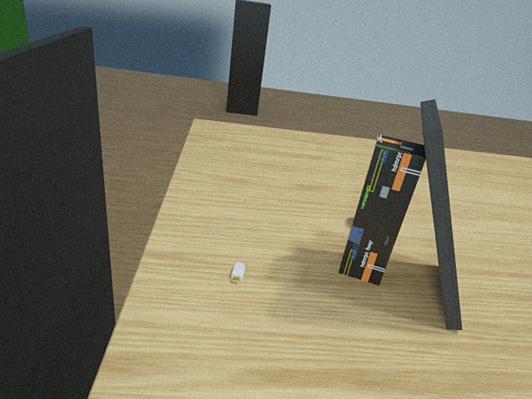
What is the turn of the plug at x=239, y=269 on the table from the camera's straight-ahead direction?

3 deg

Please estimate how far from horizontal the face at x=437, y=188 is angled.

90 deg

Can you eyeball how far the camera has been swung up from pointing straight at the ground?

60 deg

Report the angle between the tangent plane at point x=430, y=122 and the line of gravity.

66 deg

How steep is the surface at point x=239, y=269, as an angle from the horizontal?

0 deg

